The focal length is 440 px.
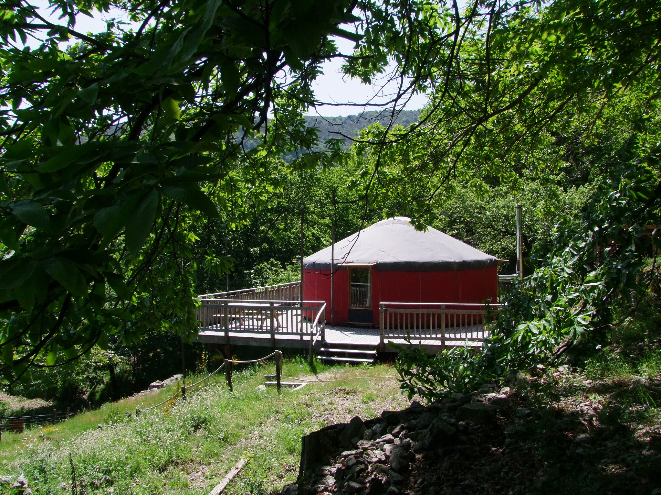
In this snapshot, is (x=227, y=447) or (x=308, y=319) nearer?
(x=227, y=447)

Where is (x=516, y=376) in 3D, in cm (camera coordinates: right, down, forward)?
(160, 111, 382)

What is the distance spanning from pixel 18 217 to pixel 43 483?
18.3 ft

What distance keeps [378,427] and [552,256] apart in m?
2.21

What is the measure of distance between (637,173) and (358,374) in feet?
21.9

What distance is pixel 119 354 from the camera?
1627 centimetres

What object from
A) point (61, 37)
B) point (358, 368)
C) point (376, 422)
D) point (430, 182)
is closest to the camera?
point (61, 37)

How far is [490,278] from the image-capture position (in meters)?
14.0

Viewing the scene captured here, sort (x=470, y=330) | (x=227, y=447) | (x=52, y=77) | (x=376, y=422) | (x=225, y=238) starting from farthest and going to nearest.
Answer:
(x=225, y=238)
(x=470, y=330)
(x=227, y=447)
(x=376, y=422)
(x=52, y=77)

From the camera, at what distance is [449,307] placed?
12.9 meters

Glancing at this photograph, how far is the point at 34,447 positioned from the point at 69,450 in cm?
134

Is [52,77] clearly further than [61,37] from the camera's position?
No

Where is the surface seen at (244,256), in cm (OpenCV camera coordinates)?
(-451, 48, 2316)

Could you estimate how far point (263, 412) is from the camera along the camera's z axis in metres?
6.73

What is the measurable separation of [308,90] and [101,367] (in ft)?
54.6

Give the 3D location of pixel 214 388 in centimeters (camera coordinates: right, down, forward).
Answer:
(-231, 282, 886)

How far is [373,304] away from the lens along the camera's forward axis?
13.1m

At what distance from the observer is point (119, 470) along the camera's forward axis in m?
5.17

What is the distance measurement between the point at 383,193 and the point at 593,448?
12.0 feet

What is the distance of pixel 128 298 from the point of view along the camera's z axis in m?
1.41

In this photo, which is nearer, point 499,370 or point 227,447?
point 499,370

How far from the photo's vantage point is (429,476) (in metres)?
2.88

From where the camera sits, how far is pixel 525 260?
4.62m
